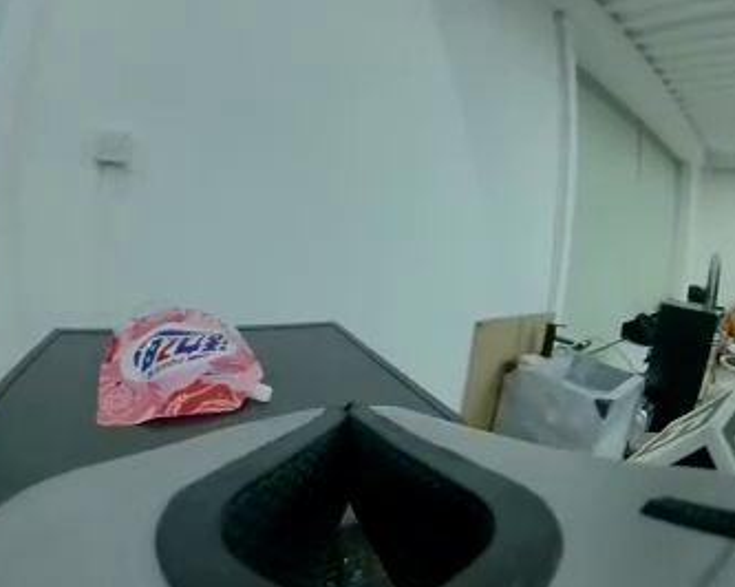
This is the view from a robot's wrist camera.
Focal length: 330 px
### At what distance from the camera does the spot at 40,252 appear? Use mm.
Around 611 mm.

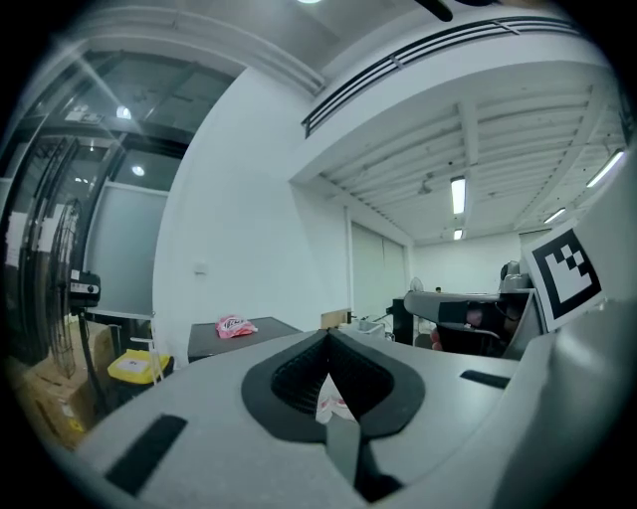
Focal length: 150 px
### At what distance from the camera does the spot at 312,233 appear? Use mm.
Around 1914 mm.

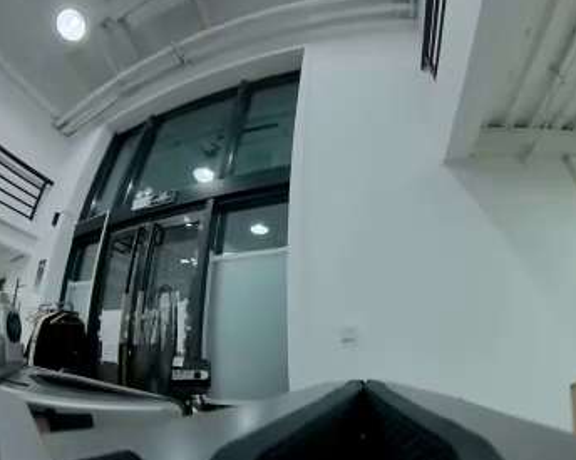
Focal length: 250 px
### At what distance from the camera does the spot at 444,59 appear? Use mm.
Around 1212 mm.

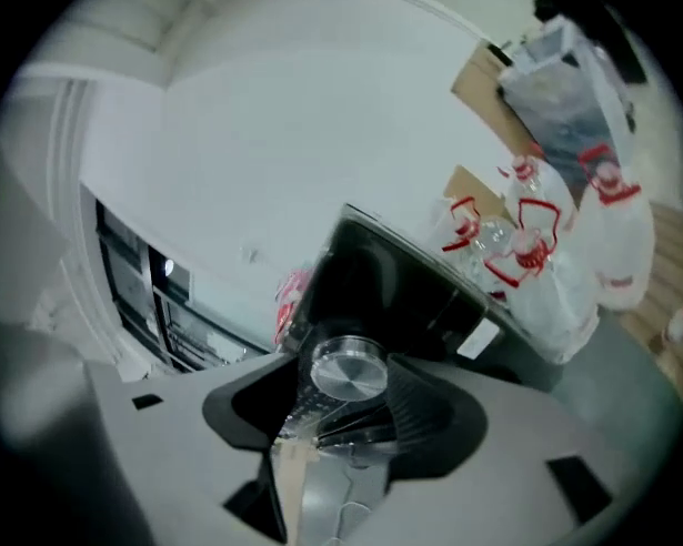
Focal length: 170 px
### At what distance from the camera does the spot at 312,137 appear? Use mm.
Around 645 mm.

